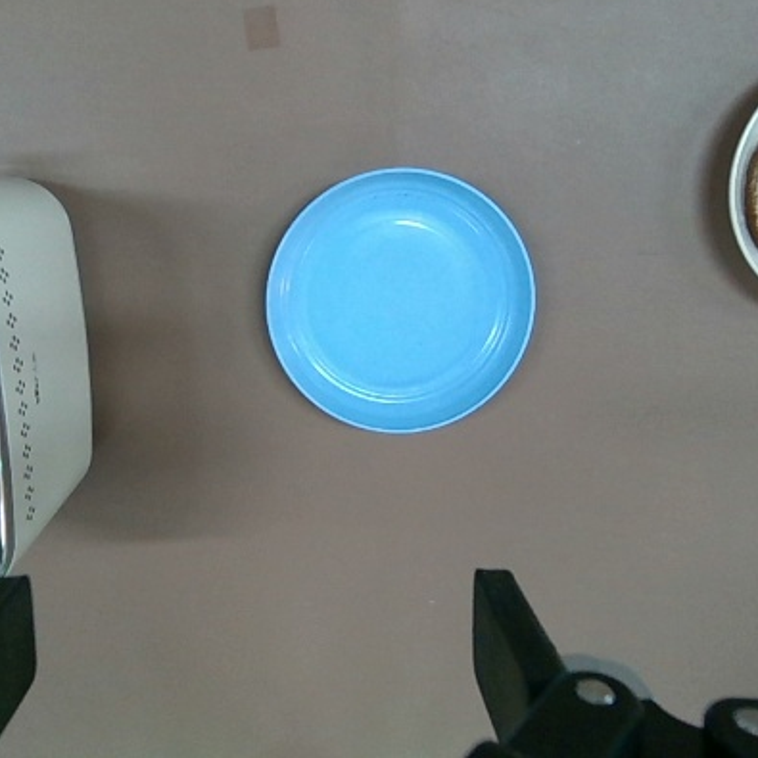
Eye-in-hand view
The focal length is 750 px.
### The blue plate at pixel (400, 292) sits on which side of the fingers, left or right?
Right

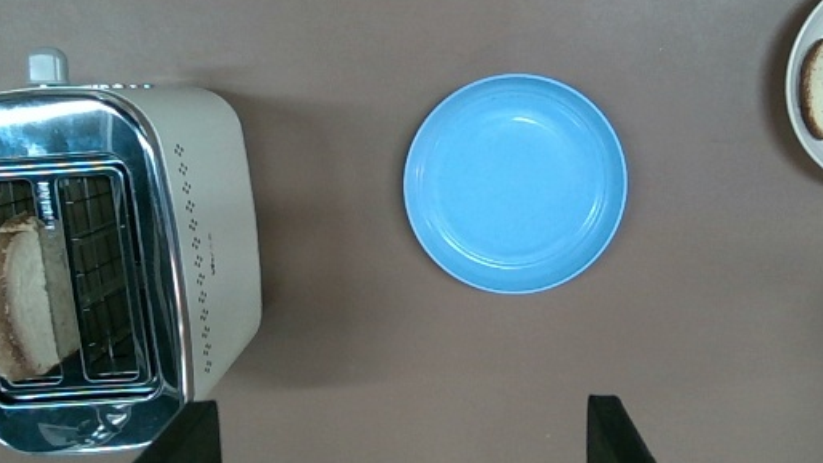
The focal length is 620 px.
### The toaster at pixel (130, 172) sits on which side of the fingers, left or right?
Left

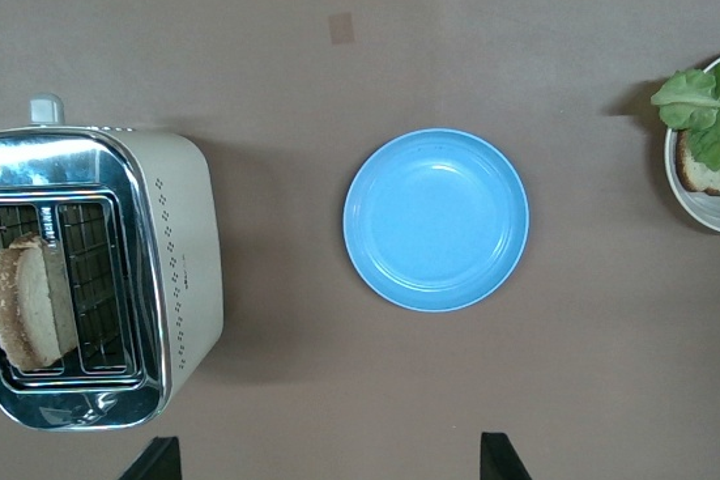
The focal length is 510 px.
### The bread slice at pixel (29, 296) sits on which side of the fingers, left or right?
Left

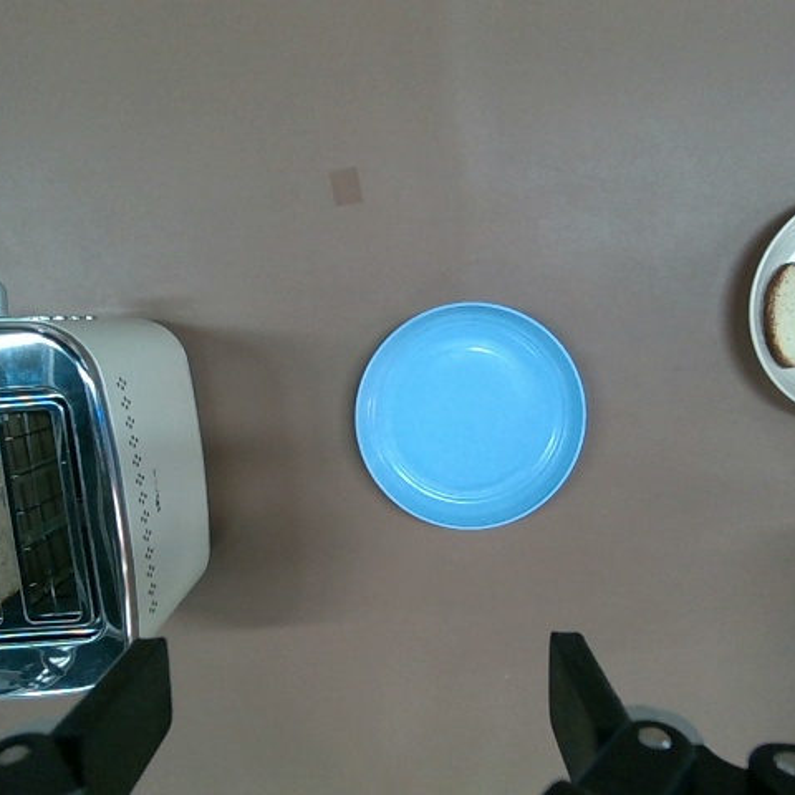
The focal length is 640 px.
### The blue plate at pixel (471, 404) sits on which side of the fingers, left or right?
Right

